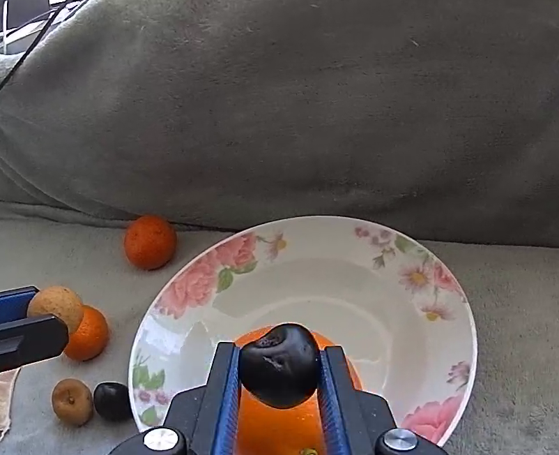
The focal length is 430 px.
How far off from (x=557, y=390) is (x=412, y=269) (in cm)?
10.8

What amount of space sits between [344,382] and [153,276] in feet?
0.774

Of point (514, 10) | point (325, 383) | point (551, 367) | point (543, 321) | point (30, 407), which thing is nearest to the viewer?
point (325, 383)

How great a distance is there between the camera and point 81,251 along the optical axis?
351 mm

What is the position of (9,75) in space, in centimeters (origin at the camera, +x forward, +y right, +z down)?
(25.3, -19.4, -11.3)

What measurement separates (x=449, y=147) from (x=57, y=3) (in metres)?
0.407

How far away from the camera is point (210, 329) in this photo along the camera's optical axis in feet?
0.803

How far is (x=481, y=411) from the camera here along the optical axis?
0.601ft

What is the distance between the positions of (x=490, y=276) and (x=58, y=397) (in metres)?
0.273

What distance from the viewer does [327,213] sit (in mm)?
301

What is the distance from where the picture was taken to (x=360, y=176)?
27.3 centimetres

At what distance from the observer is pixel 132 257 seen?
0.306 m

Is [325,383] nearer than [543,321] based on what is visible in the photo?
Yes

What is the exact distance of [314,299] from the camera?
0.830 ft

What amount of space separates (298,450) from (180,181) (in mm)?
221

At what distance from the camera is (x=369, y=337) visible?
0.225 metres

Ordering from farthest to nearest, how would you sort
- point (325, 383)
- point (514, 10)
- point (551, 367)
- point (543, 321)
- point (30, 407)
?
point (30, 407) > point (543, 321) > point (551, 367) > point (514, 10) > point (325, 383)

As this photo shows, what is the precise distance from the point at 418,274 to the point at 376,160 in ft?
0.248

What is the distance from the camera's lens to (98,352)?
25.5cm

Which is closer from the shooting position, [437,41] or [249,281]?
[437,41]

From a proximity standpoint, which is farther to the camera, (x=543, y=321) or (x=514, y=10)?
(x=543, y=321)

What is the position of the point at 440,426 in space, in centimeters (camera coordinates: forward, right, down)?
(15.8, 6.8, 8.2)

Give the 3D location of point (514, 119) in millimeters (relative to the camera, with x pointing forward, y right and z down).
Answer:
(207, 129, -61)
